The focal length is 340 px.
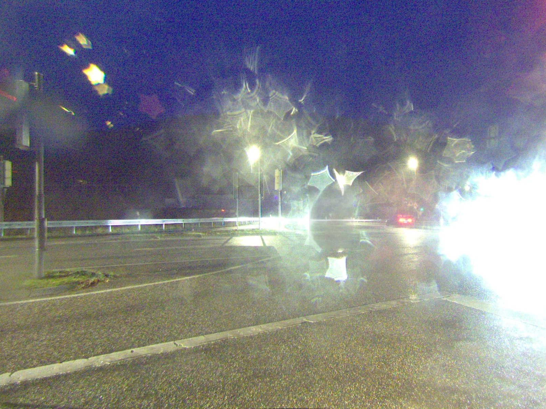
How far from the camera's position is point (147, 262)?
8319mm

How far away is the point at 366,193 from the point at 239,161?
33.8 ft

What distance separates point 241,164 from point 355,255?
11380 mm

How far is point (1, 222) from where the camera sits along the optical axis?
16197mm

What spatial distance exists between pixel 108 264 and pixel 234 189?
469 inches

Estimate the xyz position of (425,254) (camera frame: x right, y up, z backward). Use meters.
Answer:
(4.72, -1.47, -10.12)

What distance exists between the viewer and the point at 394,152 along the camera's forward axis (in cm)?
3398

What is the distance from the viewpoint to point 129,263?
820cm

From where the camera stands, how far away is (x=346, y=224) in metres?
24.9

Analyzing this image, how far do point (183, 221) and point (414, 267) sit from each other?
23.2m

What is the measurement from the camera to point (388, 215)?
113 ft

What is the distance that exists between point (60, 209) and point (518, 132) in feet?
91.6

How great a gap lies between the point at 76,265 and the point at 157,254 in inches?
83.1

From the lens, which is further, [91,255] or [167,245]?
[167,245]

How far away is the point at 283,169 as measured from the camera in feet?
63.6

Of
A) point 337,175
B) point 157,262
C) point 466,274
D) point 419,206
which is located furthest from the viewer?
point 419,206

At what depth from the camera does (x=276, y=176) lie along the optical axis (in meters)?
19.0

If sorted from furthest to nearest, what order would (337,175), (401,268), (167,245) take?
(337,175), (167,245), (401,268)

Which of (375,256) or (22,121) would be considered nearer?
(22,121)

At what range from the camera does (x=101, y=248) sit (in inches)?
426

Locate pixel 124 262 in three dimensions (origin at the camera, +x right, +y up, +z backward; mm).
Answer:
(-3553, -1338, -8288)

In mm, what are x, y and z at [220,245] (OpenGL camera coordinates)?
(-1768, -1353, -11526)
